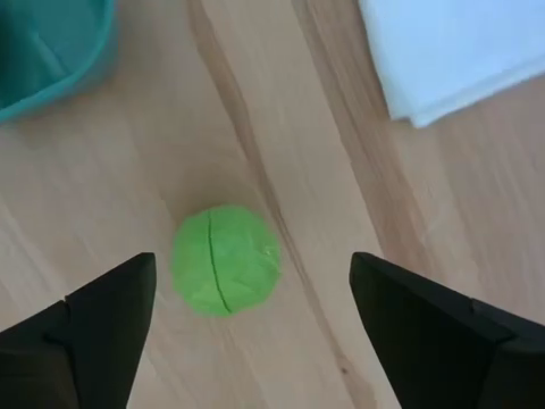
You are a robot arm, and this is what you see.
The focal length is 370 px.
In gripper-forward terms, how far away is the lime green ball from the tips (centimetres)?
~4 centimetres.

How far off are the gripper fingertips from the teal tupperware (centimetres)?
~13 centimetres.

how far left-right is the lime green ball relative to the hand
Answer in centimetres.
1 centimetre to the left.

